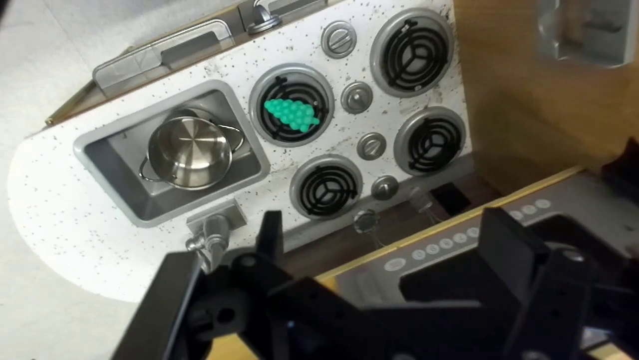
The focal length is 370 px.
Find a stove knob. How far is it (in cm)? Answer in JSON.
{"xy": [338, 35], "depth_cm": 52.5}
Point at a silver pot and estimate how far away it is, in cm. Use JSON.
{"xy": [189, 155], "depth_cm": 62.5}
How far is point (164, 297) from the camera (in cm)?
9.6
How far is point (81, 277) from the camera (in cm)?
65.2
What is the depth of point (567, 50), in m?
0.392
